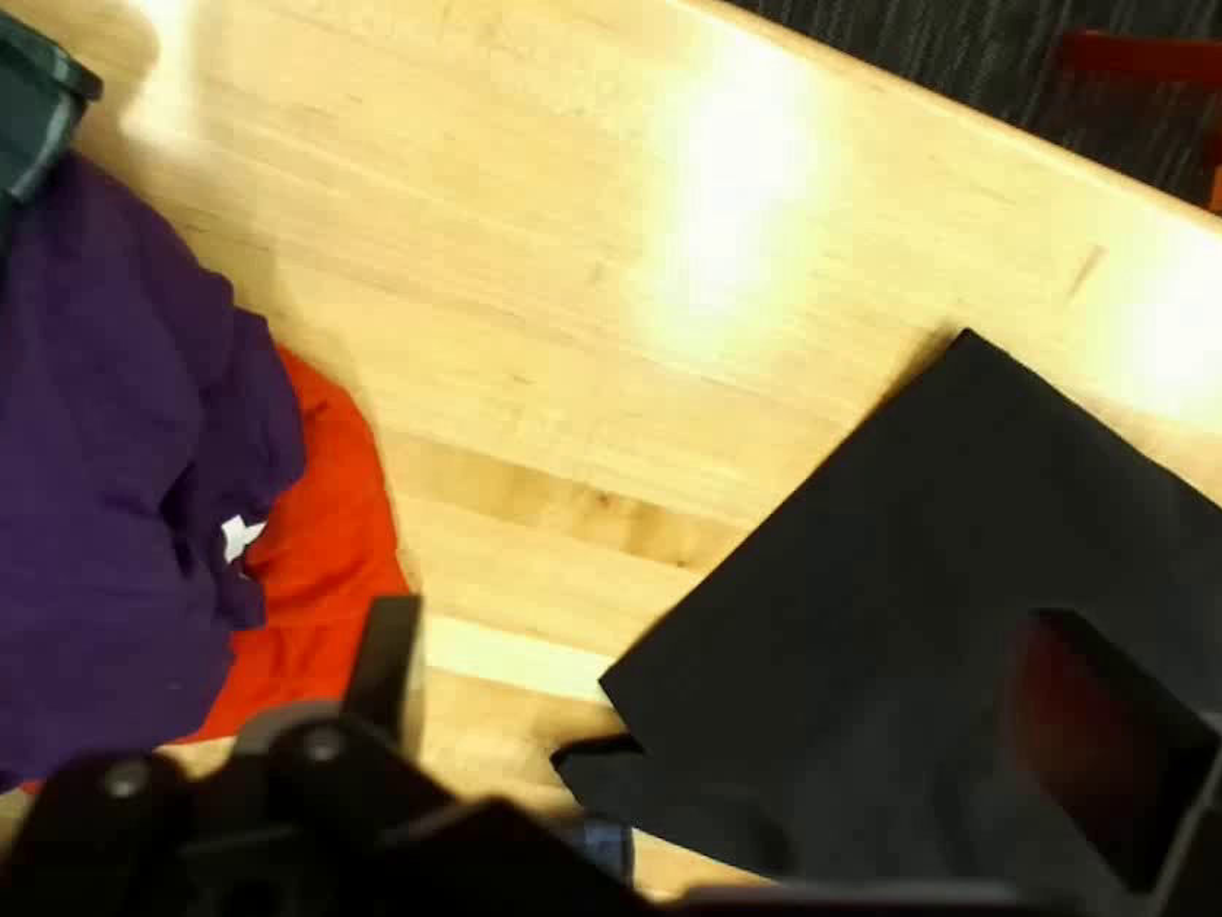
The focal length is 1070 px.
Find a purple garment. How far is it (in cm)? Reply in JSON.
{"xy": [120, 413], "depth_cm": 30.9}
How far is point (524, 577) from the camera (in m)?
0.46
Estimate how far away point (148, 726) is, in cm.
37.6
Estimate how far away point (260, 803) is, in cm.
11.0
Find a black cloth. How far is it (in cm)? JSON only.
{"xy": [813, 761], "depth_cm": 49.1}
